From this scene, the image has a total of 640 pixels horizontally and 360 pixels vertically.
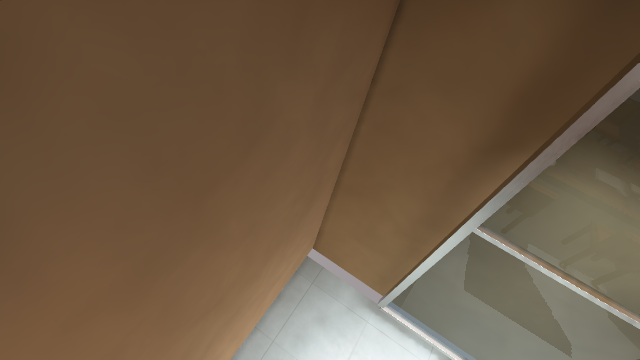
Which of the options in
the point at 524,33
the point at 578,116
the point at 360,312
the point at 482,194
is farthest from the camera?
the point at 360,312

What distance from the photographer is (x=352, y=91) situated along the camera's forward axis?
1.383m

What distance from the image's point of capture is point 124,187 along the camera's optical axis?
519mm

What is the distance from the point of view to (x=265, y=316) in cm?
263.1

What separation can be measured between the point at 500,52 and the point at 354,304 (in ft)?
7.771

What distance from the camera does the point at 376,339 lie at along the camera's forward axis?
2.674 metres

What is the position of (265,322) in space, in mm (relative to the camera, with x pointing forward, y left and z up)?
(2601, 469, -1227)

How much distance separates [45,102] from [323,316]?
8.955 feet

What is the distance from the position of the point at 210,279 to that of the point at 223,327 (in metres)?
0.712

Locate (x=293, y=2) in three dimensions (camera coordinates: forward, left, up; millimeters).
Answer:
(653, 57, 384)

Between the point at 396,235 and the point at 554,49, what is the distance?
1.478 metres

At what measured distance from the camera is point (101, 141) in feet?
1.433

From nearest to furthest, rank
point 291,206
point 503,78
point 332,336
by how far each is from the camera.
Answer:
point 503,78 → point 291,206 → point 332,336

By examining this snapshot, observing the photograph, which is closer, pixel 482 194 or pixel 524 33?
pixel 524 33

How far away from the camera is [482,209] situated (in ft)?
4.736

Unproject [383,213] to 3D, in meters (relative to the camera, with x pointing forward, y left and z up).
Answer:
(2.175, -0.457, -0.241)

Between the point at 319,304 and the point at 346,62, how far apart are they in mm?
2289

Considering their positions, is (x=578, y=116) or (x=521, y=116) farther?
(x=521, y=116)

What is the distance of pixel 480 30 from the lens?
3.903 ft

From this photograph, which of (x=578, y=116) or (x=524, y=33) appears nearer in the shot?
(x=578, y=116)

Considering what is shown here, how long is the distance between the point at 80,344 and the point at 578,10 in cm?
169.2

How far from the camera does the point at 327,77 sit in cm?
103.9

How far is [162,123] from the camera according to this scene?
51.7 cm
